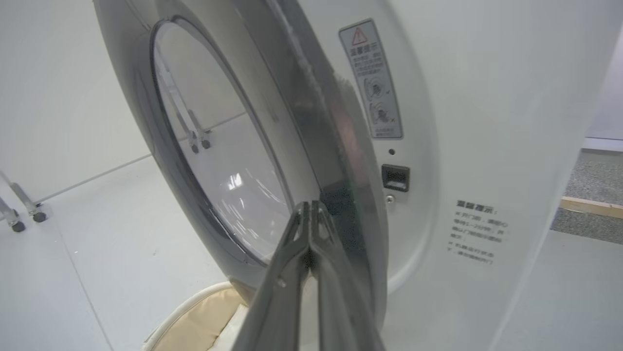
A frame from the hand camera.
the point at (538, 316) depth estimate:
0.535 m.
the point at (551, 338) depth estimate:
0.491 m.
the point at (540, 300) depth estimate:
0.568 m.
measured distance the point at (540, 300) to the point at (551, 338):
0.099 m.
